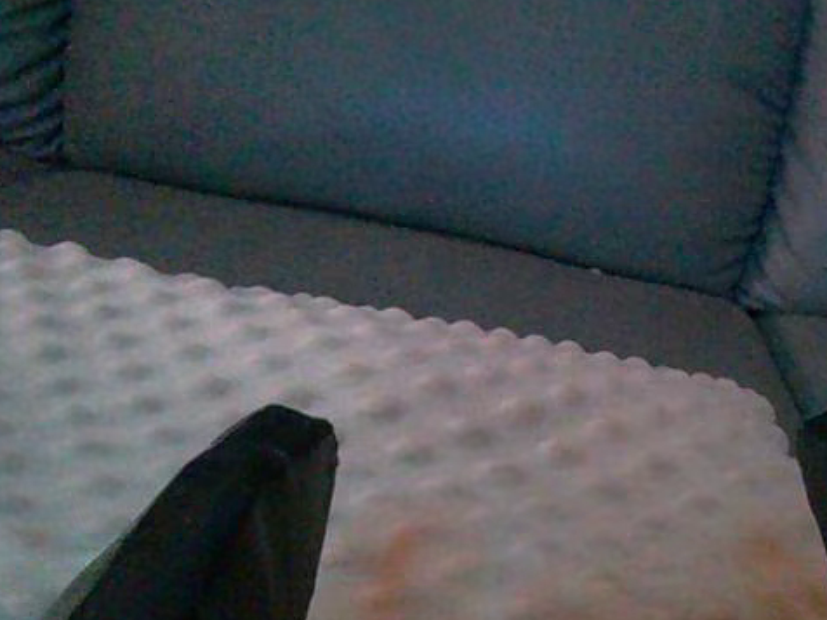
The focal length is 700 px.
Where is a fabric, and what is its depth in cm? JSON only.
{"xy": [588, 124], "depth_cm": 45.7}
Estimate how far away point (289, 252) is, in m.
0.441
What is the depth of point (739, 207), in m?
0.491
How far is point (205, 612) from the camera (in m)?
0.061
